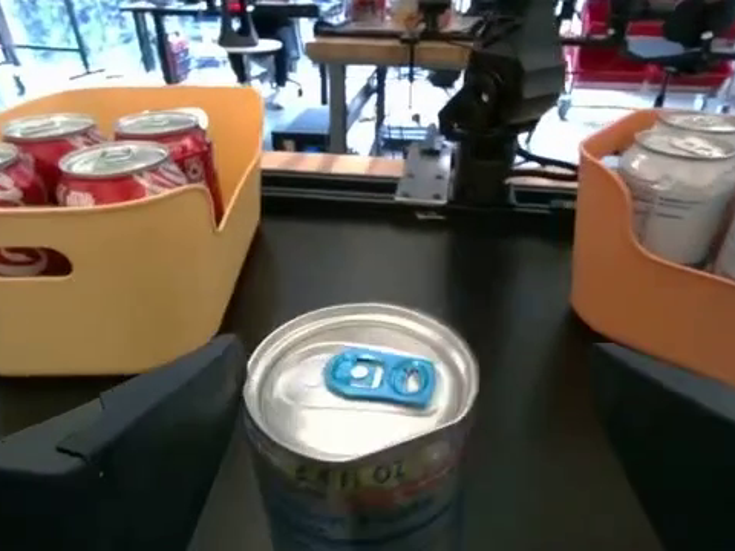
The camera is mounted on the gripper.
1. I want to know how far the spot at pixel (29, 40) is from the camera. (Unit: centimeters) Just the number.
370.9
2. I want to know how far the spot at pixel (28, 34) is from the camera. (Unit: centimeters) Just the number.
369.1
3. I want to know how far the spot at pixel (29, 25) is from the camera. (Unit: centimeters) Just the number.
365.4
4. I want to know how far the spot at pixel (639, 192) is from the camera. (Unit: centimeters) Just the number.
28.5
